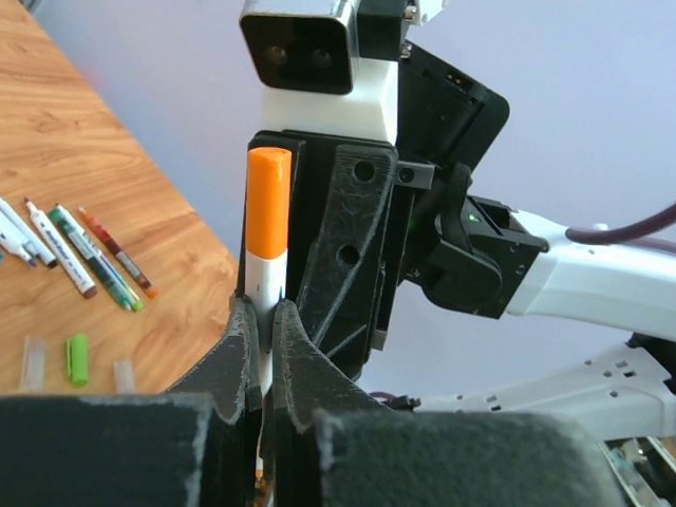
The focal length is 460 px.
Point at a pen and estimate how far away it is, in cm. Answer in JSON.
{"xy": [89, 219], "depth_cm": 47.0}
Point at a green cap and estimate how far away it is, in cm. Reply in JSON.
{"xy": [76, 343], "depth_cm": 36.0}
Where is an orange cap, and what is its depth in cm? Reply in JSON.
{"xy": [269, 161], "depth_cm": 11.6}
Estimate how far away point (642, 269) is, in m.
0.290
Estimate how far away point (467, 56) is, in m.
0.587
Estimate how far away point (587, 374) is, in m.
0.371
